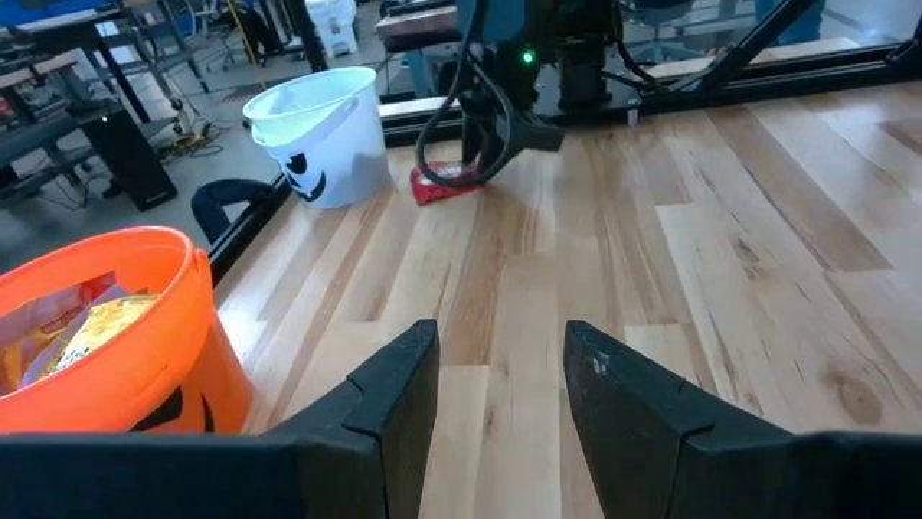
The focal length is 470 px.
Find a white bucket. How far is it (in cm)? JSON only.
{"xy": [319, 131], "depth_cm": 45.6}
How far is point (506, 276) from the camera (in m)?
0.375
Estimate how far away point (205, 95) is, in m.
4.901
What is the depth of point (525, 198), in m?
0.463
